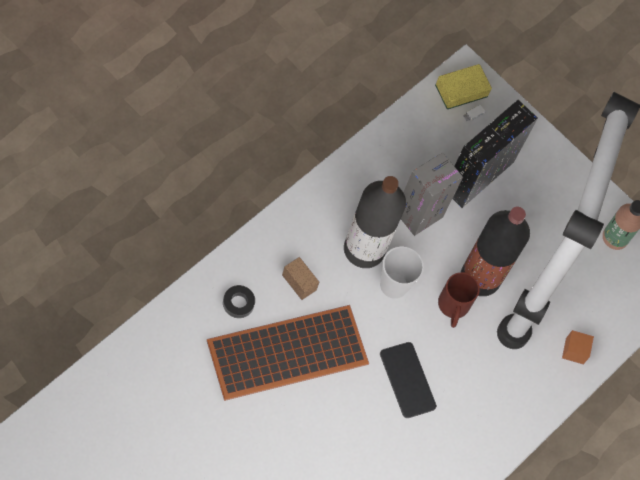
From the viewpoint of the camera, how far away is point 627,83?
4.307 meters

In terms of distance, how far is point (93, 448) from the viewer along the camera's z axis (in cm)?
305.5

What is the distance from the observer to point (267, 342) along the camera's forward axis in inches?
124.92

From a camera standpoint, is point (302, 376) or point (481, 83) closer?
point (302, 376)

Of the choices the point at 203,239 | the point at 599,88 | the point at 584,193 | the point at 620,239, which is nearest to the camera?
the point at 584,193

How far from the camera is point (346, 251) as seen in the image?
10.746ft

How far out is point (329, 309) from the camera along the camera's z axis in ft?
10.581

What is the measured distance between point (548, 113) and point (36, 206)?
1.361 m

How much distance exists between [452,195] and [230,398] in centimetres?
61.2

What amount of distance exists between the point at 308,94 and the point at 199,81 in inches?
11.20

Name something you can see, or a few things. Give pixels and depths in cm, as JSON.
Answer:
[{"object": "box", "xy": [492, 151], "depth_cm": 320.5}, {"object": "mug", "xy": [458, 296], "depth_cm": 328.5}]

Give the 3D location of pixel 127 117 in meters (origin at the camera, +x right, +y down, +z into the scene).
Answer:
(-0.489, -0.311, 4.060)

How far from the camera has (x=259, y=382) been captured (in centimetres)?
313.7

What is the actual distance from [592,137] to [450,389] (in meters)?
1.255

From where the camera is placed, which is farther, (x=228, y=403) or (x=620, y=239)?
(x=620, y=239)

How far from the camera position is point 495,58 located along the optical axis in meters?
4.283

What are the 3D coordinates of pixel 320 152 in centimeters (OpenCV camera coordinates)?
(0.1, -22.4, 409.5)

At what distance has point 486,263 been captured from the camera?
3.160 metres
